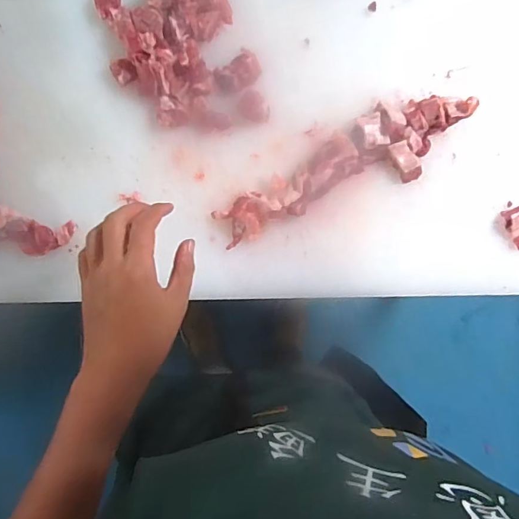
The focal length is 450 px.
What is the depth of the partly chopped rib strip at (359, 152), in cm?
53.9
